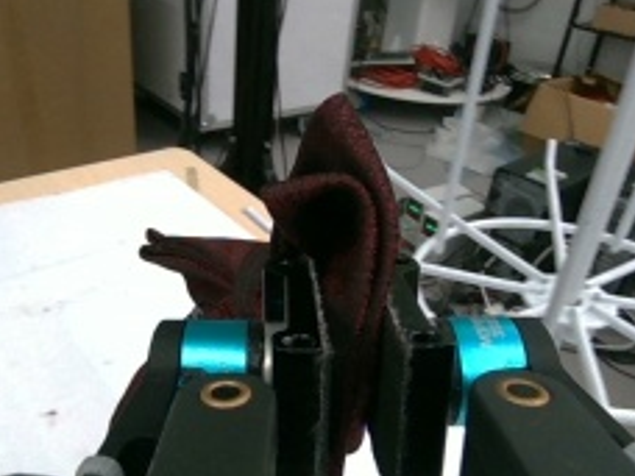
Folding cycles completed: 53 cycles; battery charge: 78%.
Which object has the greater depth, the spot at pixel (x=304, y=399) or the spot at pixel (x=438, y=93)?
the spot at pixel (x=438, y=93)
Quick one: the cloth located at (x=338, y=221) or the spot at pixel (x=463, y=79), which is farther out from the camera?
the spot at pixel (x=463, y=79)
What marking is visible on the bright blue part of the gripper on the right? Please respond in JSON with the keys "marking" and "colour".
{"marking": "small printed lettering", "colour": "white"}
distance from camera to the spot at pixel (x=524, y=107)? Roughly is fine. Don't use digits.
three hundred thirty-one centimetres
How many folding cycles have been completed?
53 cycles
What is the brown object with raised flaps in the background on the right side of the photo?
It is an open cardboard box.
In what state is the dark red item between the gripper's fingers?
Folded and pinched upright
